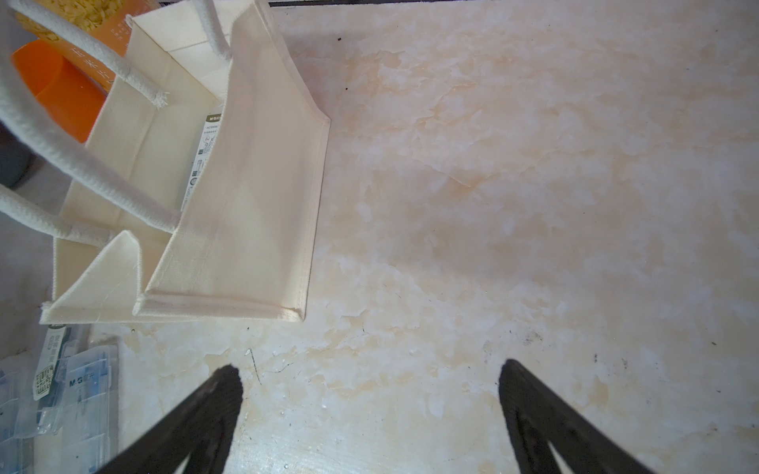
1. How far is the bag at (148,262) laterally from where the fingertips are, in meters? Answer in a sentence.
I need to move sideways to line up with the bag at (148,262), and the move is 0.139 m left.
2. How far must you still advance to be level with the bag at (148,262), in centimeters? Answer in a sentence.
Counting only the direction the gripper points, the bag at (148,262) is ahead of the jaw tips by 7.5 cm.
